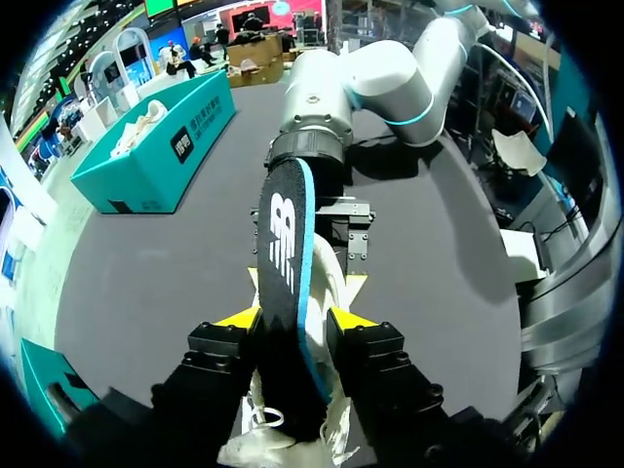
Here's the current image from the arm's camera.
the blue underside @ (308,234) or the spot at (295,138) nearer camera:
the blue underside @ (308,234)
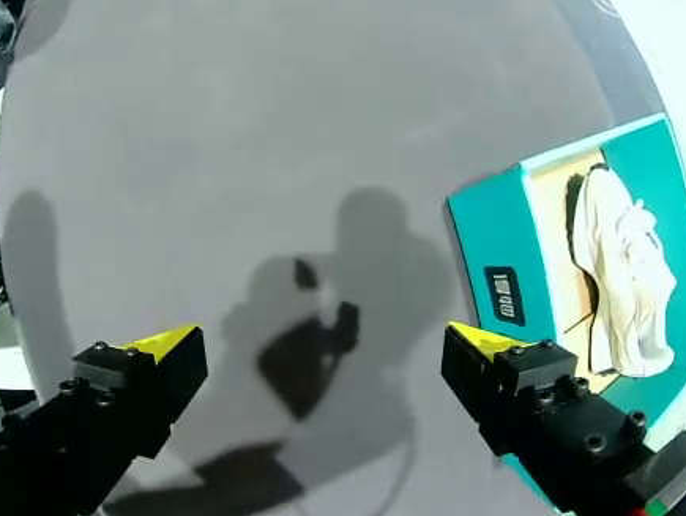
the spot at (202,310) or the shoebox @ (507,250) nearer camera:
the shoebox @ (507,250)
